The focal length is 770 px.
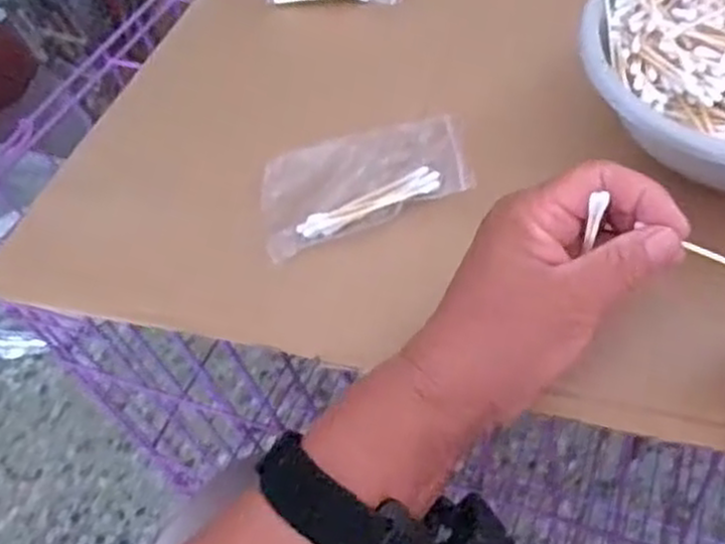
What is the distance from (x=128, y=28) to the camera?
58.6cm

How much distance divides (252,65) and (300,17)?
5.8 centimetres

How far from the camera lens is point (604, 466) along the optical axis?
2.931 feet

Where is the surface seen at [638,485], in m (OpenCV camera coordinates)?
(0.319, 0.243, 0.870)

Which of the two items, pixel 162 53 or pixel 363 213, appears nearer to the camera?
pixel 363 213

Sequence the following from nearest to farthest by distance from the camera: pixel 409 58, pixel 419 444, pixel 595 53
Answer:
1. pixel 419 444
2. pixel 595 53
3. pixel 409 58

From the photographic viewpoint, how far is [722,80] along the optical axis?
0.361 m

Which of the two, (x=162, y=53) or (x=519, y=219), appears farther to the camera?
(x=162, y=53)

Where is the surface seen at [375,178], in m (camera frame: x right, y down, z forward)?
(0.009, -0.053, 0.433)

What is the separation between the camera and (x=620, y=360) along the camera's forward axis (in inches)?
14.13

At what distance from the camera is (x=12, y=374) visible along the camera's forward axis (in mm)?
1126

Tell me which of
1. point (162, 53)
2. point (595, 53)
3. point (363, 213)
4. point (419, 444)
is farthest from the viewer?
point (162, 53)

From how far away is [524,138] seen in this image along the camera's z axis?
66.6 cm

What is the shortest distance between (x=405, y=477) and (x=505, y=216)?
111mm

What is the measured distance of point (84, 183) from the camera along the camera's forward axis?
48.9 cm

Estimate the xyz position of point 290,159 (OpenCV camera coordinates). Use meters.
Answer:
(-0.038, -0.064, 0.444)

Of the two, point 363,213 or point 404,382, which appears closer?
point 404,382

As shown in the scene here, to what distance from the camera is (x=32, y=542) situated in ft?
3.215

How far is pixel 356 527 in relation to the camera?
30.4cm

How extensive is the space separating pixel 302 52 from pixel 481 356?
0.354m

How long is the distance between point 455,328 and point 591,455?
2.173ft

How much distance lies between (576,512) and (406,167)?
589mm

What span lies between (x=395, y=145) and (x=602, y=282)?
18.1cm
